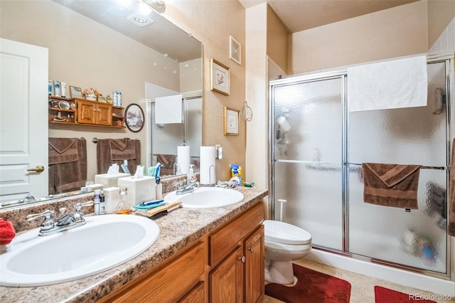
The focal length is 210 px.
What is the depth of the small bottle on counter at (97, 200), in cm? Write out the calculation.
Endpoints: (97, 189), (96, 215)
Actual span: about 11.0 cm
Span in the image = sqrt((97 - 96)^2 + (215 - 189)^2) = 26 px
Depth = focal length * actual span / span in the image = 210 * 11.0 / 26 = 88.8 cm
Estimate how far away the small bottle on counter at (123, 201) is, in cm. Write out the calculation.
Endpoints: (123, 187), (123, 214)
Actual span: about 12.4 cm
Span in the image = 214 - 187 = 27 px
Depth = focal length * actual span / span in the image = 210 * 12.4 / 27 = 96.4 cm
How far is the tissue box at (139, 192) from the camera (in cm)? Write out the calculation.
Endpoints: (117, 185), (156, 185)
Actual span: about 18.7 cm
Span in the image = 156 - 117 = 39 px
Depth = focal length * actual span / span in the image = 210 * 18.7 / 39 = 100.7 cm
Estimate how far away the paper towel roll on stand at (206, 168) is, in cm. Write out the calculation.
Endpoints: (207, 146), (208, 185)
Actual span: about 29.1 cm
Span in the image = sqrt((208 - 207)^2 + (185 - 146)^2) = 39 px
Depth = focal length * actual span / span in the image = 210 * 29.1 / 39 = 156.7 cm
